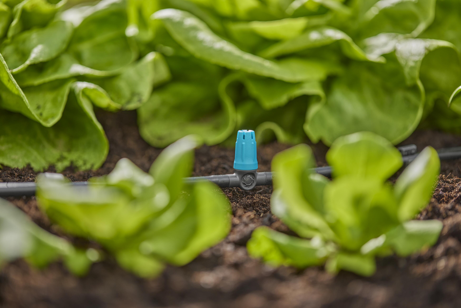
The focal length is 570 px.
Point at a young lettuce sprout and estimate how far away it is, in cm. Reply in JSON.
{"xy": [143, 210], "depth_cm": 28.8}
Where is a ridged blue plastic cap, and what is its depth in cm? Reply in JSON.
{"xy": [245, 151], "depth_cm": 45.2}
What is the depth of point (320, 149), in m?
0.575
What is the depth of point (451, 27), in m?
0.565
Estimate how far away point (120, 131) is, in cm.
58.6
